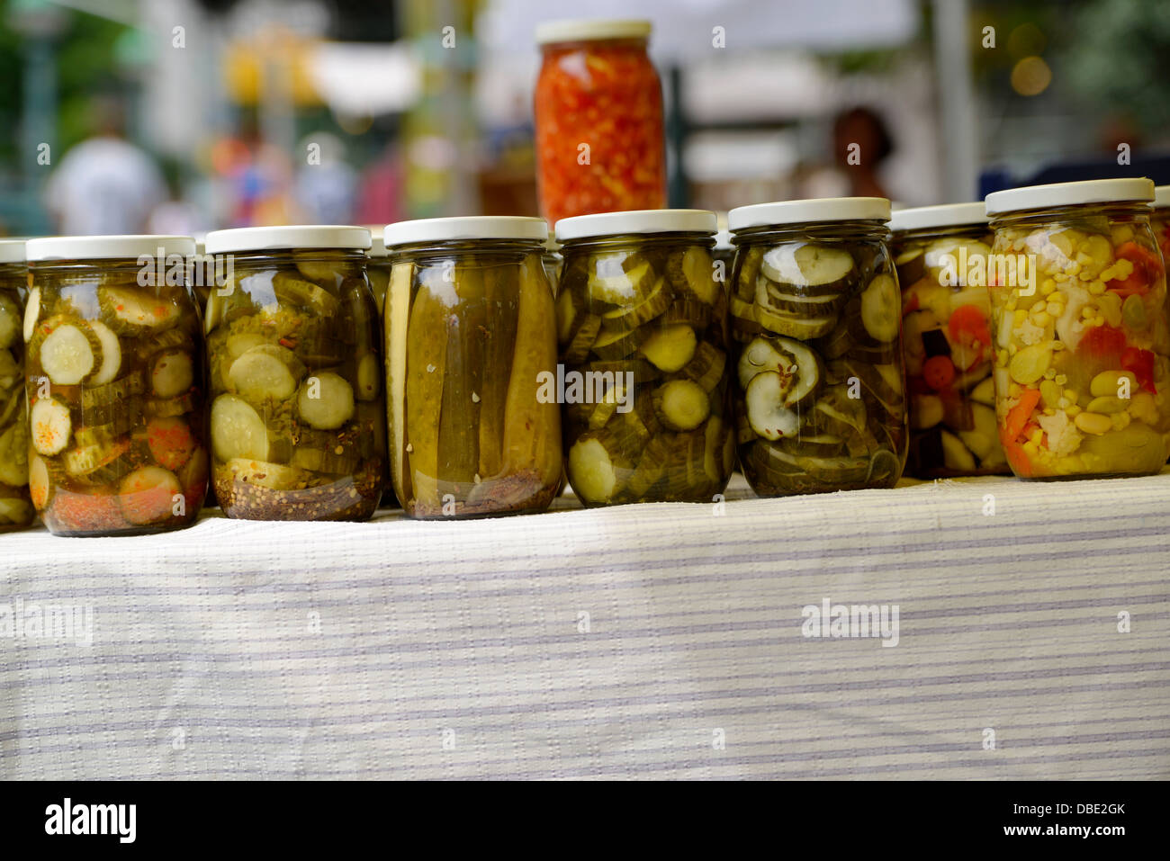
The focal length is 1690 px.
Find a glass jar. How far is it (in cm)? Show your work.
Location: (113, 384)
Endpoints: (109, 237), (121, 533)
Apparent size = sqrt((121 - 109)**2 + (533 - 237)**2) = 296 px
Real size ~ 16.7 cm
Distance = focal length * real size / apparent size = 1690 * 16.7 / 296 = 95.3 cm
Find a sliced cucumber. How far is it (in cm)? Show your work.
Location: (806, 264)
Endpoints: (760, 264), (852, 264)
Apparent size = 852 - 760 = 92 px
Real size ~ 5.1 cm
Distance = focal length * real size / apparent size = 1690 * 5.1 / 92 = 93.7 cm
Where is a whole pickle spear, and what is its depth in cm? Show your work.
Location: (525, 385)
Endpoints: (534, 254), (534, 488)
Apparent size = 488 - 254 = 234 px
Real size ~ 13.1 cm
Distance = focal length * real size / apparent size = 1690 * 13.1 / 234 = 94.6 cm
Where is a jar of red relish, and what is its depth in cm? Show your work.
Location: (598, 121)
Endpoints: (593, 20), (603, 210)
Apparent size = sqrt((603 - 593)**2 + (210 - 20)**2) = 190 px
Real size ~ 12.8 cm
Distance = focal length * real size / apparent size = 1690 * 12.8 / 190 = 113.9 cm
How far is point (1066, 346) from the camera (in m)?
0.95
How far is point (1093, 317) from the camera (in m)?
0.94
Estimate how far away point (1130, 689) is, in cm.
91.0
